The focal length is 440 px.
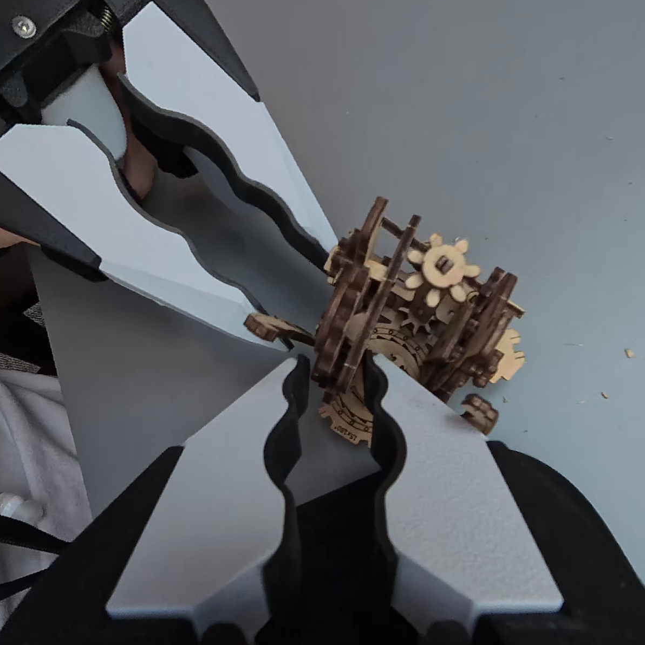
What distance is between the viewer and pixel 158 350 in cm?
21.3

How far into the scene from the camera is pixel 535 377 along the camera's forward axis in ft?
0.521

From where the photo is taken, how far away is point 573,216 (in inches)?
6.94

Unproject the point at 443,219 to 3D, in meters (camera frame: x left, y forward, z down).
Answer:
(-0.052, 0.193, -0.041)

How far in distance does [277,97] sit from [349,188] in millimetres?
69

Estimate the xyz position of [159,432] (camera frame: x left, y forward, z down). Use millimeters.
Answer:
(74, 198, 52)

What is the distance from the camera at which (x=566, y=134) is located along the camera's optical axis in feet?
0.620

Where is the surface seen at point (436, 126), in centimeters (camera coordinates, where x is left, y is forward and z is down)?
(-5.1, 20.9, -8.4)

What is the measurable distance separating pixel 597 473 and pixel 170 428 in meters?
0.175

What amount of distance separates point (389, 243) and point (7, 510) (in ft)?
0.669

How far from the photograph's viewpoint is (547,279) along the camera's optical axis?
0.560 ft

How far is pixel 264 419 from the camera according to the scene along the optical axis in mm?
100

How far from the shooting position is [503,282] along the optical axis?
0.125 metres

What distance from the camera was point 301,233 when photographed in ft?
0.512

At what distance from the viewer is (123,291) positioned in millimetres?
231

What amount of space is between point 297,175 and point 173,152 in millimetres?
61
